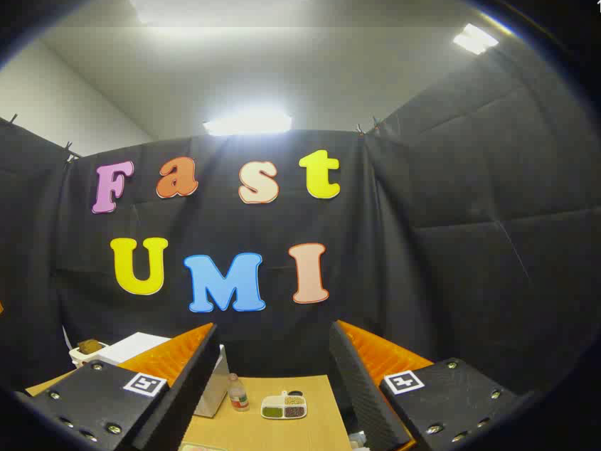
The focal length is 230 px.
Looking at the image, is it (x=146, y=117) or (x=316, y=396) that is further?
(x=146, y=117)

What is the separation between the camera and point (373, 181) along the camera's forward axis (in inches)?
41.06

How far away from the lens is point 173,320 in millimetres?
802

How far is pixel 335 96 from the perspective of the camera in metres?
2.158

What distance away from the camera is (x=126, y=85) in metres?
1.311

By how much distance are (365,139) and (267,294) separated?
1011mm

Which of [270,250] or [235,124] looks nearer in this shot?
[270,250]

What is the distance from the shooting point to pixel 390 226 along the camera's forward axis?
905 millimetres

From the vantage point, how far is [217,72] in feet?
5.205

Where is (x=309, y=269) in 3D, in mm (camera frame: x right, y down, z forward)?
(38, 207, 936)

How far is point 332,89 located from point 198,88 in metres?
1.412

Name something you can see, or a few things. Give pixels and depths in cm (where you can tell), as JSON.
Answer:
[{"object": "bottle", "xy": [238, 392], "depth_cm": 51.3}, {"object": "divided dish", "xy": [284, 406]}, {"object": "microwave", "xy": [137, 346], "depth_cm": 55.4}]

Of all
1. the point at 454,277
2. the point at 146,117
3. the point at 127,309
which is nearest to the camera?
the point at 454,277

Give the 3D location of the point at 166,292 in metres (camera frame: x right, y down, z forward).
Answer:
(-0.574, 0.330, 0.823)

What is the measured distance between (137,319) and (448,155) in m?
1.471

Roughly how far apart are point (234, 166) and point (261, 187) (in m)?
0.177

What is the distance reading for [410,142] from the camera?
2.588 feet

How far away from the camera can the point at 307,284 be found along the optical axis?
91.8 cm
